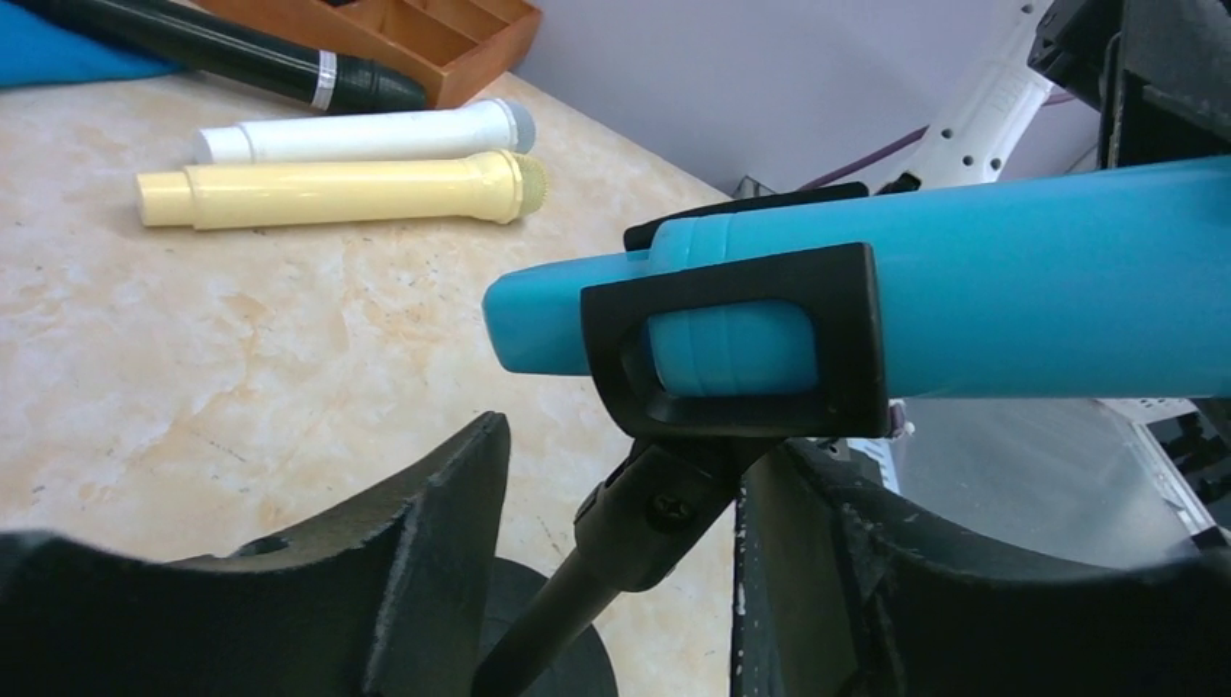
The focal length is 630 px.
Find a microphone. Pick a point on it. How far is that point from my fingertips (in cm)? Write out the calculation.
Where the fingertips would meet: pixel (625, 430), depth ≈ 14.9 cm
Microphone: pixel (489, 185), depth ≈ 40.7 cm
Ahead = object depth - fingertip depth = 40.7 - 14.9 = 25.8 cm
Right of the fingertips ≈ -8.8 cm
Down from the fingertips ≈ -12.5 cm
Total distance = √(ahead² + right² + down²) = √(25.8² + (-8.8)² + (-12.5)²) = 30.0 cm
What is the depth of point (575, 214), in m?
0.50
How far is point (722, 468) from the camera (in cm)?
10.9
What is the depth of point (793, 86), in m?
0.68
